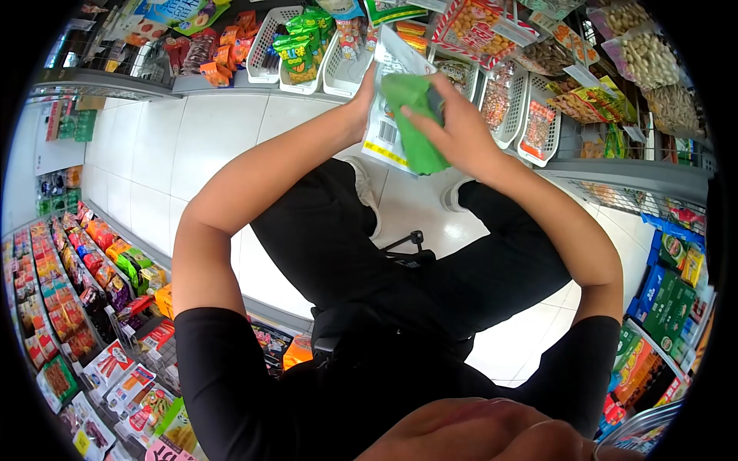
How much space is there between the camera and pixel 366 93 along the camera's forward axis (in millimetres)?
256

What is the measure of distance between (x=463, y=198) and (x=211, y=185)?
0.60 meters

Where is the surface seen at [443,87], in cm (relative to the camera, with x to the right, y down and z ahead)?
(8.6, -15.6, 20.8)

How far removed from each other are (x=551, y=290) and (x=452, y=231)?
0.52 meters

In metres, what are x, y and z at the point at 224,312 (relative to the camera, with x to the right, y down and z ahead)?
(-0.132, 0.076, 0.188)

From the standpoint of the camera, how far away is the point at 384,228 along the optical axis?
2.654ft

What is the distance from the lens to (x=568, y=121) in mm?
508

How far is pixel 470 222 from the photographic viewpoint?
0.80 m

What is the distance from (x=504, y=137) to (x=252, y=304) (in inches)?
41.60

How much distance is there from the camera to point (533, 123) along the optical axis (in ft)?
1.68

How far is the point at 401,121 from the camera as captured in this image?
0.26 meters

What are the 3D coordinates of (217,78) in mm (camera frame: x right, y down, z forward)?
(-477, -508, 539)

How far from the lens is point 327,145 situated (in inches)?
10.68

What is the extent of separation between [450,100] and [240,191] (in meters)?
0.25

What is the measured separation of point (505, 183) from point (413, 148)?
0.12 metres

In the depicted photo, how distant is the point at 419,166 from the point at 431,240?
1.723 ft

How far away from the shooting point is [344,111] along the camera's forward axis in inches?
10.58

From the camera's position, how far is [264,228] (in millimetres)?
348
